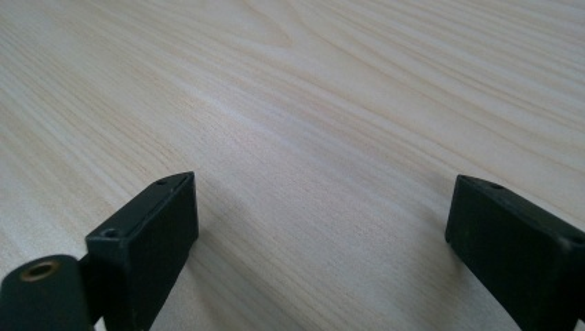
Operator: hey which is further back, the point at (221, 179) or the point at (261, 65)
Robot: It would be the point at (261, 65).
Operator: From the point at (64, 196), how far is the point at (482, 116)? Round it.
Robot: Looks like 17 cm.
Operator: how far apart the point at (249, 170) and the point at (160, 69)
Round it.
Robot: Just about 7 cm.
Operator: Less than 7 cm between the lens and the point at (64, 196)? Reply YES or NO.
Robot: NO
Operator: Can you see whether the point at (249, 170) or the point at (160, 69) is farther from the camera?
Robot: The point at (160, 69) is deeper.
Operator: camera to the point at (294, 50) distance pls
Round it.
Robot: 14 cm from the camera.
